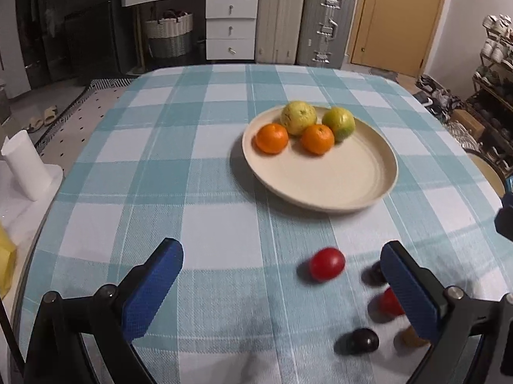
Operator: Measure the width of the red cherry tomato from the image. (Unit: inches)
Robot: about 1.3 inches
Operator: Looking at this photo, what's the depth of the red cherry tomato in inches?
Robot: about 7.2 inches
